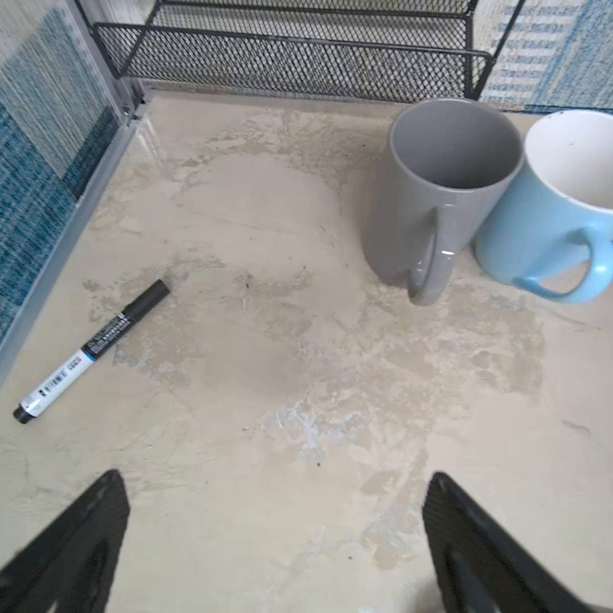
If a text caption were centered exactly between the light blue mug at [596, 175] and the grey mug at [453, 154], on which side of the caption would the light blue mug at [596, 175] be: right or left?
right
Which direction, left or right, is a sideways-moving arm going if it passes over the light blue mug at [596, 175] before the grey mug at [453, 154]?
left
